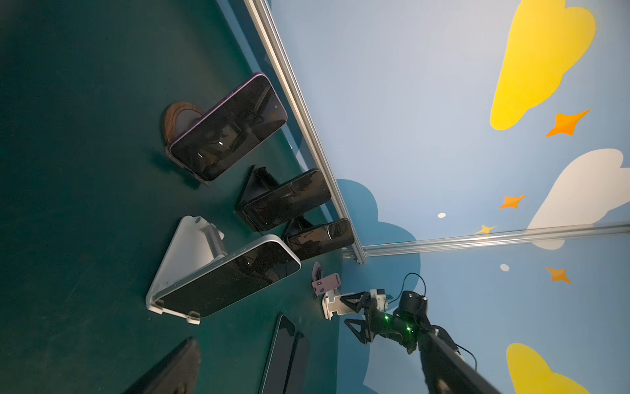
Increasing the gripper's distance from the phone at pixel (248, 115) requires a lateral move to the right.
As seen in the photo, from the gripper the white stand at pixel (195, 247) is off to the left.
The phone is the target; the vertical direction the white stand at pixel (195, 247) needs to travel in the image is up.
